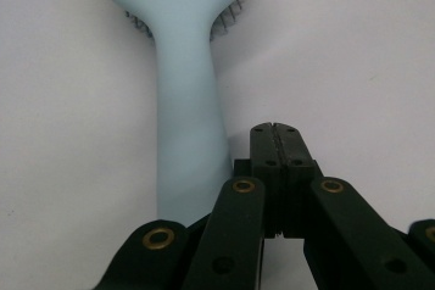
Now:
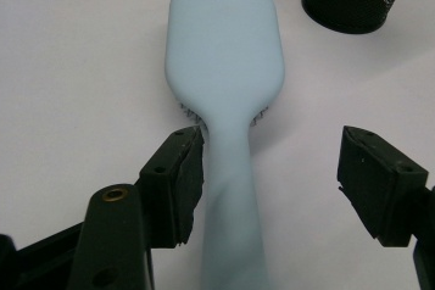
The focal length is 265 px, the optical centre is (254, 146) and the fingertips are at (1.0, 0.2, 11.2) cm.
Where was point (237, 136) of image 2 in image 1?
[193, 46]
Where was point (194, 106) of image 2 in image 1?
[140, 13]
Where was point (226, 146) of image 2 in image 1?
[179, 60]
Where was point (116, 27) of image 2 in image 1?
out of view
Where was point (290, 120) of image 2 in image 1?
[273, 26]
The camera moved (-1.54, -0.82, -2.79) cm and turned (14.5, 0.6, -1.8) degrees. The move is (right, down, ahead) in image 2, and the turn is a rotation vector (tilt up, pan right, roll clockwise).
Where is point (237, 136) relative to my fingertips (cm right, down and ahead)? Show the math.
Match in image 1: (193, 46)
Lens distortion: small
Without the rotation = (193, 46) rotated by (-14.5, -0.6, 1.8) degrees = (196, 115)
Shift in x = 196 - 237 = -41 px
Pixels from centre = 196 - 254 = -58 px
Depth = (focal length * move right - pixels from centre * move ahead) / shift = (265 * (-1.54) - (-58) * (-2.79)) / (-41) = (-408.1 - 161.82) / (-41) = -569.92 / (-41) = 13.9 cm
Right of the camera = (x - centre x) * depth / focal length = (237 - 254) * 13.9 / 265 = -0.9 cm
Down from the camera = (y - centre y) * depth / focal length = (136 - 146) * 13.9 / 265 = -0.5 cm
From the fingertips = (right, down, depth) - fingertips = (-0.9, -0.5, 13.9) - (1.0, 0.2, 11.2) = (-1.9, -0.7, 2.7) cm
Between the fingers? no
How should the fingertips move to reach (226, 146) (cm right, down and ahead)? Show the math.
Match in image 1: (179, 60)
Lens distortion: small
Without the rotation = (179, 60) rotated by (-14.5, -0.6, 1.8) degrees = (181, 128)
Shift in x = 181 - 226 = -45 px
Pixels from centre = 181 - 254 = -73 px
Depth = (focal length * move right - pixels from centre * move ahead) / shift = (265 * (-1.54) - (-73) * (-2.79)) / (-45) = (-408.1 - 203.67) / (-45) = -611.77 / (-45) = 13.6 cm
Right of the camera = (x - centre x) * depth / focal length = (226 - 254) * 13.6 / 265 = -1.4 cm
Down from the camera = (y - centre y) * depth / focal length = (146 - 146) * 13.6 / 265 = 0.0 cm
From the fingertips = (right, down, depth) - fingertips = (-1.4, 0.0, 13.6) - (1.0, 0.2, 11.2) = (-2.4, -0.2, 2.4) cm
Between the fingers? no
